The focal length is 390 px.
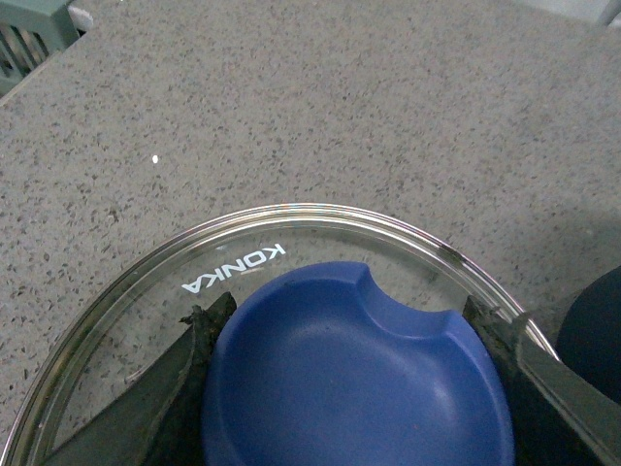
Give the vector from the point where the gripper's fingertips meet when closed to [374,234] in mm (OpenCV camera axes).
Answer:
(16, -20, 58)

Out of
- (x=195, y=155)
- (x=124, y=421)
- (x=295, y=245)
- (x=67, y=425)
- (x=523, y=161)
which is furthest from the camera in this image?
(x=523, y=161)

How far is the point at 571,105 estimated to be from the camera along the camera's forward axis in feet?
0.84

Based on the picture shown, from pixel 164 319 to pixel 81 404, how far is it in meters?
0.04

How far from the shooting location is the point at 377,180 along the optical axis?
0.646ft

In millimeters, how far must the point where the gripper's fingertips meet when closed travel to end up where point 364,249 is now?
66

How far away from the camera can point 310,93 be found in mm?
230

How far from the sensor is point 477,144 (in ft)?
0.73

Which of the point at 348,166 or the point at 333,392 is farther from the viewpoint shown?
the point at 348,166

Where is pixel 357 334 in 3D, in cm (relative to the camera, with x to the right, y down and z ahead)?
(1.1, 2.1, 8.5)

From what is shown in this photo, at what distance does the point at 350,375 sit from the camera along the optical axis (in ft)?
0.27

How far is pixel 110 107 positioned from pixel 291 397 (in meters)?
0.19

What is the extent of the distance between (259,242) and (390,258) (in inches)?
2.17

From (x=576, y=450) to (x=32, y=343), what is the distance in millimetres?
162

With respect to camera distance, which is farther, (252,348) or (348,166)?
(348,166)

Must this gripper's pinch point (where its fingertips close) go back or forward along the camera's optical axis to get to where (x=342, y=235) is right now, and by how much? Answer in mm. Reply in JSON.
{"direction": "forward", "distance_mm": 64}

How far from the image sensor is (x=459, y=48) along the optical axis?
279 mm

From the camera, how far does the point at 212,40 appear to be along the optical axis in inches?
9.82

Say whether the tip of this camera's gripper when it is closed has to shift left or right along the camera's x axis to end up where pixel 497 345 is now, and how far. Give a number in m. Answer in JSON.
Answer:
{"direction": "right", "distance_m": 0.030}

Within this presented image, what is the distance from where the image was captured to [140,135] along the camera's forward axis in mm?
197

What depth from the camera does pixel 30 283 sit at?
14.8 centimetres

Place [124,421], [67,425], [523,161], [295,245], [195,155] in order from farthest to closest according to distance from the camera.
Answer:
1. [523,161]
2. [195,155]
3. [295,245]
4. [67,425]
5. [124,421]

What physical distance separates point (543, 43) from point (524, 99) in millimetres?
85

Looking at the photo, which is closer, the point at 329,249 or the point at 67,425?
the point at 67,425

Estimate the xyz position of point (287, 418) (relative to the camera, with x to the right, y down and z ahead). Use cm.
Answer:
(-0.4, 3.5, 7.5)

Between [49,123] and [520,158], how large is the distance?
0.835 feet

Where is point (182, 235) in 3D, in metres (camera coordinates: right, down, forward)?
(-0.049, -0.001, 0.148)
